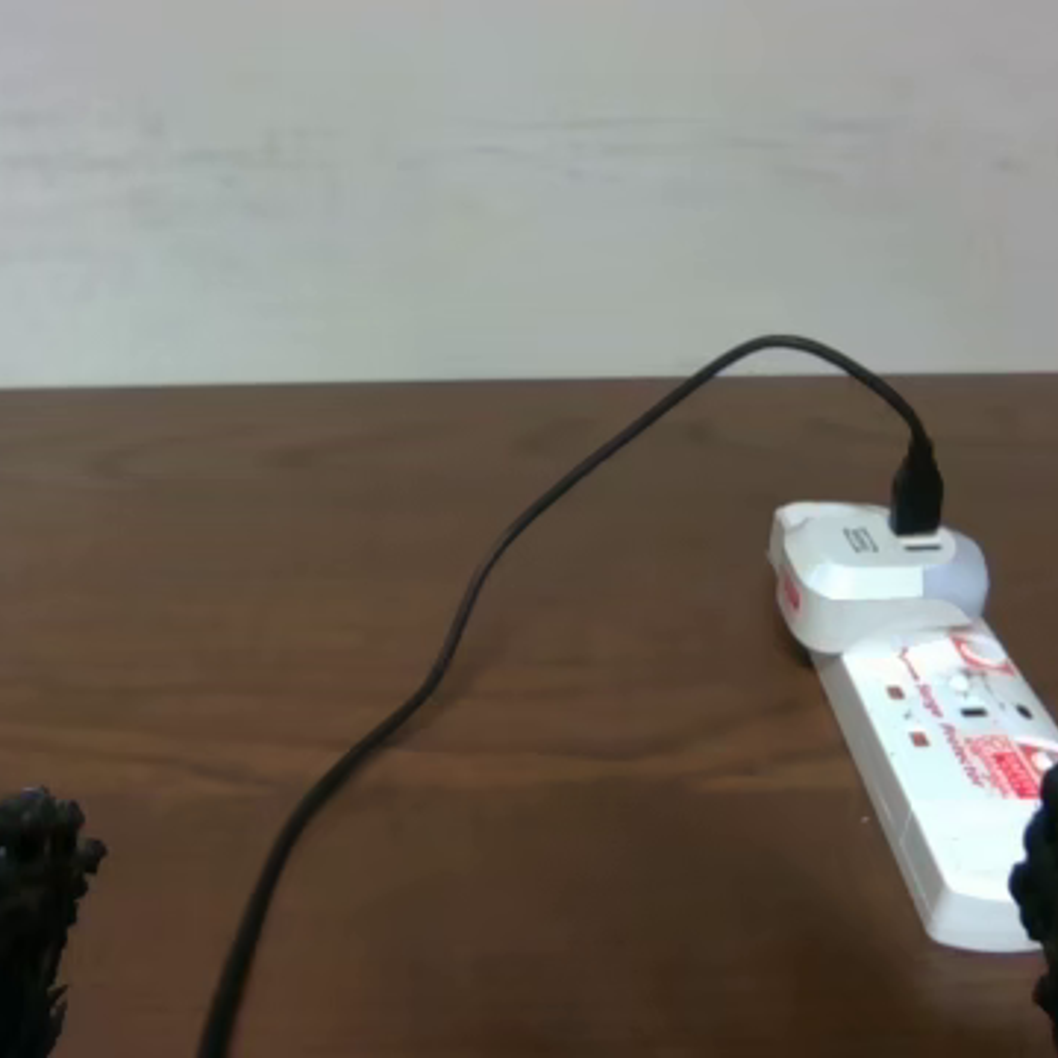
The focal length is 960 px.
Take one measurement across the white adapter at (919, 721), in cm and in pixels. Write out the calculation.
Actual span ≈ 6.4 cm
Endpoints: (852, 752), (1018, 677)
Span in pixels = √((1018 − 852)² + (752 − 677)²) = 182 px
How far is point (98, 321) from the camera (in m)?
0.60
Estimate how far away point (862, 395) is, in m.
0.59
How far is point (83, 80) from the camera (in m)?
0.53
